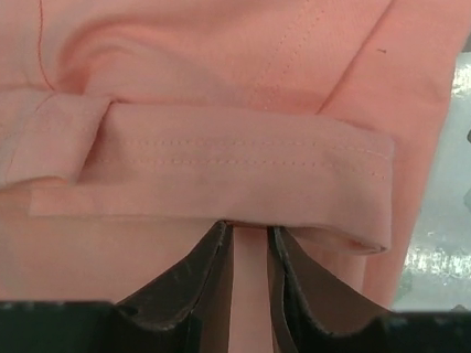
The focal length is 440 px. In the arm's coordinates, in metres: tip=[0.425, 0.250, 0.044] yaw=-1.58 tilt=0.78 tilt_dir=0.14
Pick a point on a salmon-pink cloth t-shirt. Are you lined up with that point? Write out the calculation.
Salmon-pink cloth t-shirt: pixel (119, 78)
Where the gripper would land if it went straight down: (250, 228)
Gap right in the image ≈ -0.049 m
Gap up in the image ≈ 0.054 m
Image right, in the arm's axes = (cos(yaw), sin(yaw)) = (cos(-1.58), sin(-1.58)) = (-0.009, -1.000)
Image up, in the arm's axes = (-sin(yaw), cos(yaw)) = (1.000, -0.009)
Move = gap right × image right + gap up × image up = -0.049 × (-0.009, -1.000) + 0.054 × (1.000, -0.009) = (0.054, 0.049) m
Target = tip + move = (0.425, 0.250) + (0.054, 0.049) = (0.479, 0.299) m
Distance to move = √(0.054² + 0.049²) = 0.073 m
Lined up (within 0.02 m)? 0.073 ≥ 0.02, so no
